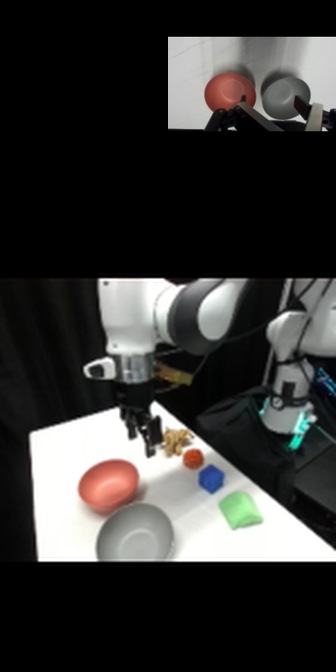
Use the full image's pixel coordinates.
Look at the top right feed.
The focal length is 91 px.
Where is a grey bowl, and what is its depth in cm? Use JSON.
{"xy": [286, 94], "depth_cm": 37.9}
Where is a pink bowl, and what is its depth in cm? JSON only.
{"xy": [229, 92], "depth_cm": 36.1}
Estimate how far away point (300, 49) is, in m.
0.33
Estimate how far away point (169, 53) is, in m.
0.30
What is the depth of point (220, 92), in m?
0.35
